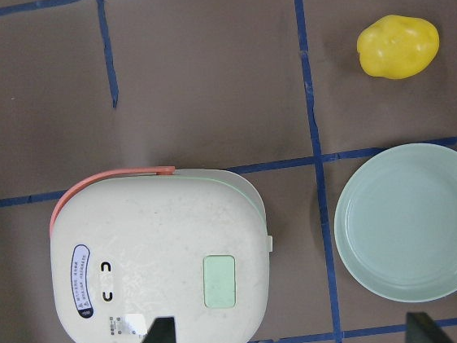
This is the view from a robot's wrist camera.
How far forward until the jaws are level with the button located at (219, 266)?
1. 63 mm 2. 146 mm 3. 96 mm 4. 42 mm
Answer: 2
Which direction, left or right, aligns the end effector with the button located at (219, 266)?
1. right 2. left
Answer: 2
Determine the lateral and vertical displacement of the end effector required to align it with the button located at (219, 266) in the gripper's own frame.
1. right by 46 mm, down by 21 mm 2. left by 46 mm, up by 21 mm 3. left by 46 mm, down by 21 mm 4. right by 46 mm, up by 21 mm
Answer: 3
